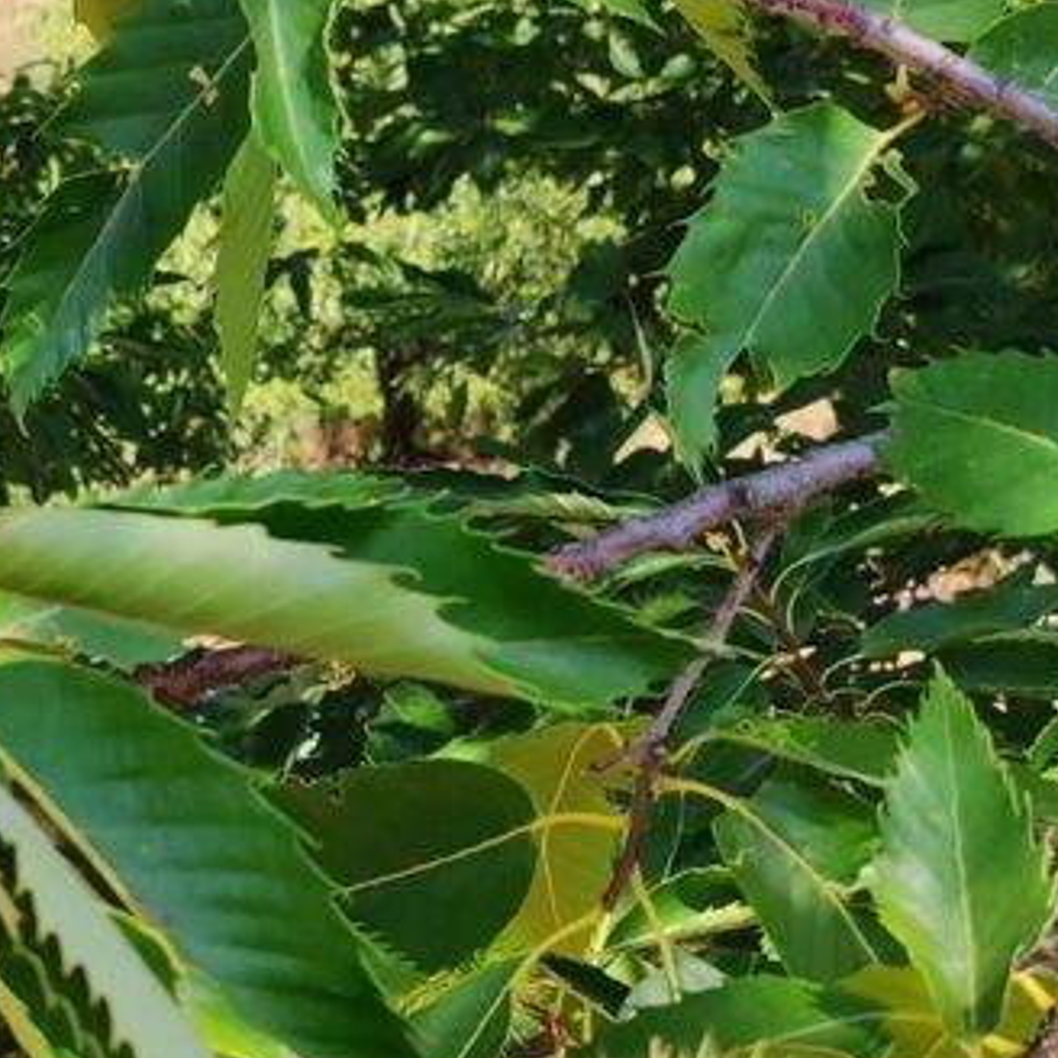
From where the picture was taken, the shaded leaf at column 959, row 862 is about 46.3 cm away.
